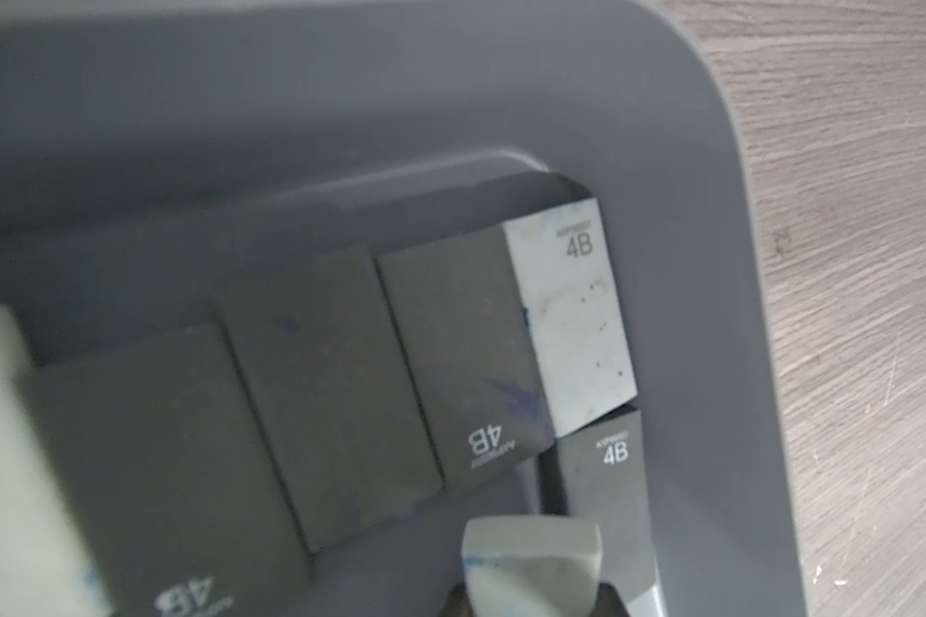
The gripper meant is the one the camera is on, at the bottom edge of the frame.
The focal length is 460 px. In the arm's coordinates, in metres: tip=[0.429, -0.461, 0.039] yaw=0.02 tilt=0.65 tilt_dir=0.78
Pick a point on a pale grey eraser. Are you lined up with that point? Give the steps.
Pale grey eraser: at (530, 557)
Where the gripper would land if it went straight down: (524, 614)
Gap right in the image ≈ -0.009 m
Gap up in the image ≈ 0.020 m
Image right, in the arm's axes = (cos(yaw), sin(yaw)) = (cos(0.02), sin(0.02)) = (1.000, 0.020)
Image up, in the arm's axes = (-sin(yaw), cos(yaw)) = (-0.020, 1.000)
Move = gap right × image right + gap up × image up = -0.009 × (1.000, 0.020) + 0.020 × (-0.020, 1.000) = (-0.009, 0.020) m
Goal = tip + move = (0.429, -0.461) + (-0.009, 0.020) = (0.420, -0.441) m
Length of the move = √((-0.009)² + 0.020²) = 0.022 m
Lined up (within 0.02 m)? 0.022 ≥ 0.02, so no
